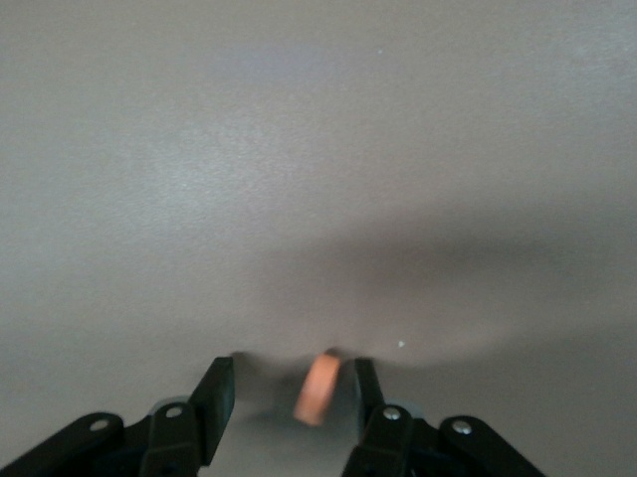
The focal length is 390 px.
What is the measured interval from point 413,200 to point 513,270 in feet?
0.153

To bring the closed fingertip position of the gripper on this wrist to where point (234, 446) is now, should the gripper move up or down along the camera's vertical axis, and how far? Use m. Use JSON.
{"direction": "down", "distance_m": 0.029}

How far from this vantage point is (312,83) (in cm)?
15.0

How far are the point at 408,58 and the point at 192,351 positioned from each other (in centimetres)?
14.7

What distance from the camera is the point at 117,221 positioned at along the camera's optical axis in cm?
16.3

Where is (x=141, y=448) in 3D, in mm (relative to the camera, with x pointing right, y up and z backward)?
(-50, -58, -106)

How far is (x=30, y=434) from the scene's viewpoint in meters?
0.175

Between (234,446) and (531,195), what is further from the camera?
(234,446)

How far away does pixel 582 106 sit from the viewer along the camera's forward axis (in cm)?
14.0

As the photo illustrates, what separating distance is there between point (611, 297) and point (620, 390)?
36 mm

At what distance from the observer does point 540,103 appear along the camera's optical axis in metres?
0.141

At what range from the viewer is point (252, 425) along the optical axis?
0.535 feet

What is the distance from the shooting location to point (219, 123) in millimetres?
155

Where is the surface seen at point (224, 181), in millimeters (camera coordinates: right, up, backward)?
(-39, 24, -156)

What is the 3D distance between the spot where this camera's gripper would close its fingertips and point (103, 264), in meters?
0.097

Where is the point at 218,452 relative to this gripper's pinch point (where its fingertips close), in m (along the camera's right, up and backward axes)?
(-0.034, -0.033, -0.002)

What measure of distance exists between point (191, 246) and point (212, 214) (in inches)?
0.65

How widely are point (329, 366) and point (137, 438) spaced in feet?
0.223

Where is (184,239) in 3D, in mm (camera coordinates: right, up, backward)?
(-57, 0, -160)

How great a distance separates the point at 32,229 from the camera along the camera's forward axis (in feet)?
0.549

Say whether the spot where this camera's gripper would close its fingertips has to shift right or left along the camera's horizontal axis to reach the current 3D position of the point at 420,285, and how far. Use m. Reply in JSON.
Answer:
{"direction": "right", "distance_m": 0.050}

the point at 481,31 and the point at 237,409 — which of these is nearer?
the point at 481,31

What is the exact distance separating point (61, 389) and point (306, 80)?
0.172 meters

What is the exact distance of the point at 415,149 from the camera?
147 mm

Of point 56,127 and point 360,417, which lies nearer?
point 360,417
